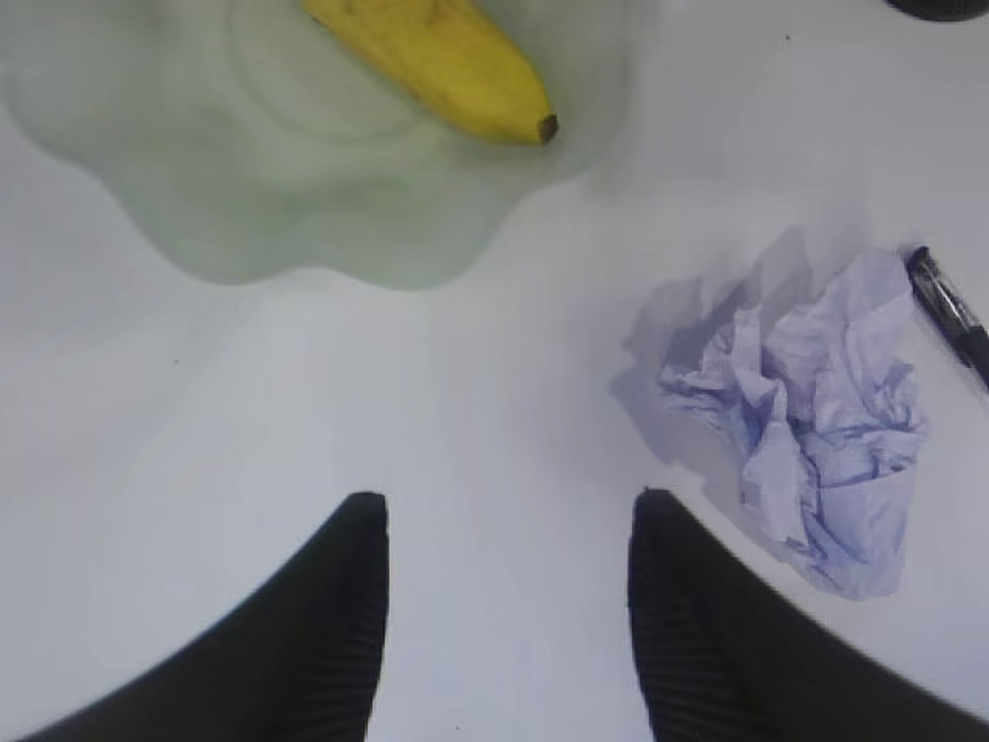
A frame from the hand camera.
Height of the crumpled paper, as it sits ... 6.1cm
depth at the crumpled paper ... 26.2cm
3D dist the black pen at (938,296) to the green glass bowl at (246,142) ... 27.4cm
